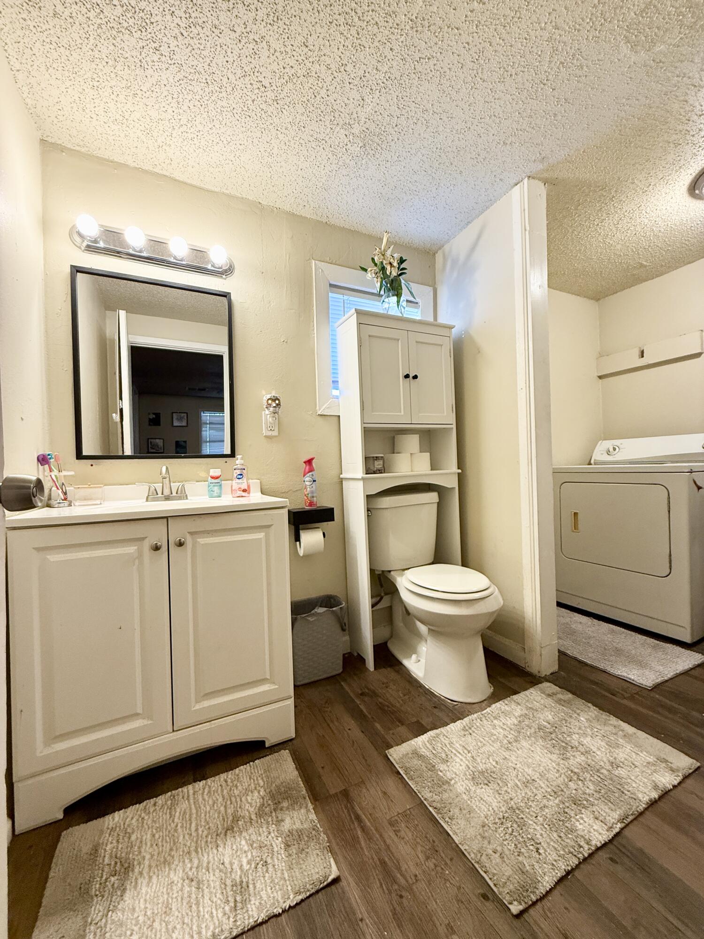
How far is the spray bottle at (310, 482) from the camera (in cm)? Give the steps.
Edges: (308, 458), (311, 507)
True span: about 24.0 cm
Span in pixels = sqrt((311 - 308)^2 + (507 - 458)^2) = 49 px
Focal length: about 380 px
Depth = focal length * true span / span in pixels = 380 * 24.0 / 49 = 186.1 cm
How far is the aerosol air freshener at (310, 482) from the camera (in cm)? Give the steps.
Edges: (308, 458), (311, 507)
True span: about 23.9 cm
Span in pixels = sqrt((311 - 308)^2 + (507 - 458)^2) = 49 px
Depth = focal length * true span / span in pixels = 380 * 23.9 / 49 = 185.3 cm
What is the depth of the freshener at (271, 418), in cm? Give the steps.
Edges: (272, 393), (270, 437)
True span: about 20.6 cm
Span in pixels = sqrt((272 - 270)^2 + (437 - 393)^2) = 44 px
Depth = focal length * true span / span in pixels = 380 * 20.6 / 44 = 177.9 cm
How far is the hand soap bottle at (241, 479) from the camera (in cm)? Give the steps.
Edges: (240, 455), (240, 497)
True span: about 18.2 cm
Span in pixels = 497 - 455 = 42 px
Depth = focal length * true span / span in pixels = 380 * 18.2 / 42 = 164.7 cm
